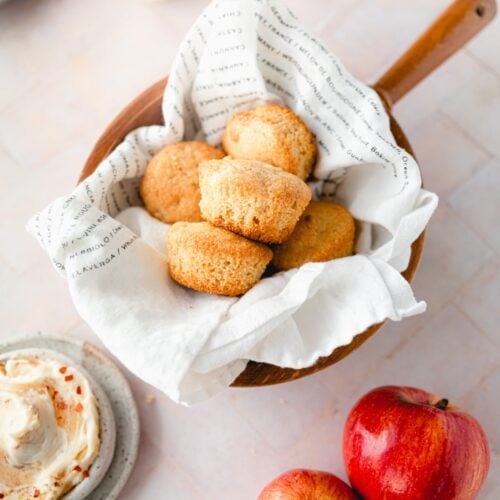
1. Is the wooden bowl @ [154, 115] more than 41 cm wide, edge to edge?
No
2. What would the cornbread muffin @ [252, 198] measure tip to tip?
Around 6.0 cm, longest side.
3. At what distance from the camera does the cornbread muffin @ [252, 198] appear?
The depth is 62.9 cm.
